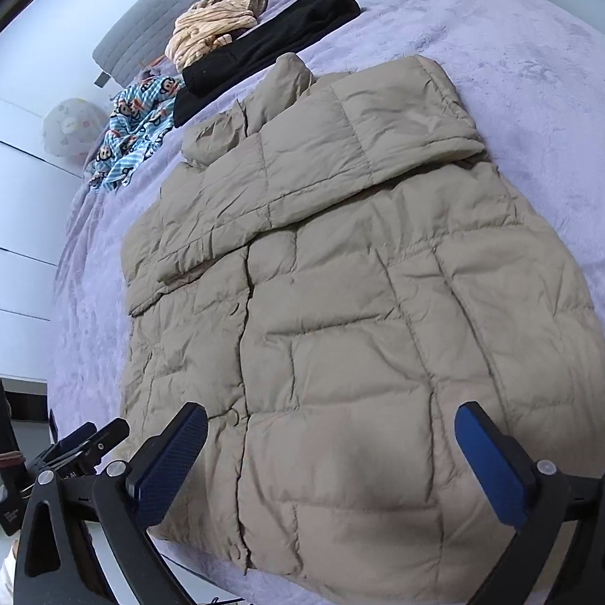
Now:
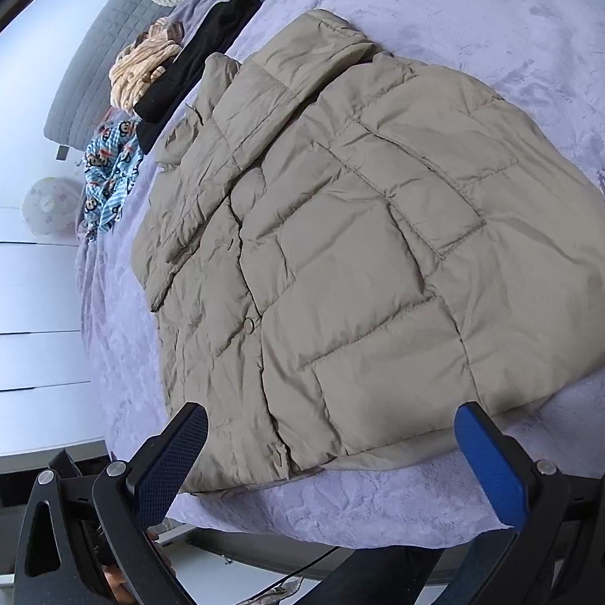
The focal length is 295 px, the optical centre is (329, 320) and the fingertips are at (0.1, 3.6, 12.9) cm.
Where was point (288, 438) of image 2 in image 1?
[252, 546]
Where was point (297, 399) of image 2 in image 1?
[271, 523]
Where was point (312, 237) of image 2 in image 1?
[332, 377]
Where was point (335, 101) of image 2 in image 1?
[416, 207]
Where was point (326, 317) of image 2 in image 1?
[324, 474]
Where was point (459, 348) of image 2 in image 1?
[436, 551]
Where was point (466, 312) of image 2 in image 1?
[457, 529]
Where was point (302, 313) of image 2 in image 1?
[298, 455]
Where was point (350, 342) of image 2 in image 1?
[340, 507]
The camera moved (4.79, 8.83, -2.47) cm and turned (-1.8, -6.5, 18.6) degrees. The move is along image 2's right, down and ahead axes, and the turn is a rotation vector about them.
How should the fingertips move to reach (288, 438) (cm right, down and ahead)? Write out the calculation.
In image 1: (252, 546)
Lens distortion: too large to triangulate
Estimated depth: about 20.6 cm
Right of the camera: about -3.0 cm
Down from the camera: about 8.8 cm
Offset = (right, down, depth) - fingertips = (-3.0, 8.8, 20.6) - (0.1, 3.6, 12.9) = (-3.1, 5.2, 7.7) cm
Is that point where the fingertips would close? no
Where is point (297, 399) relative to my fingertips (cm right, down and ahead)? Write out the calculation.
In image 1: (271, 523)
Lens distortion: too large to triangulate
Estimated depth: about 20.1 cm
Right of the camera = (x - centre x) * depth / focal length = (297 - 329) * 20.1 / 295 = -2.2 cm
Down from the camera = (y - centre y) * depth / focal length = (399 - 320) * 20.1 / 295 = 5.4 cm
Offset = (right, down, depth) - fingertips = (-2.2, 5.4, 20.1) - (0.1, 3.6, 12.9) = (-2.3, 1.8, 7.2) cm
Is that point where the fingertips would close? no
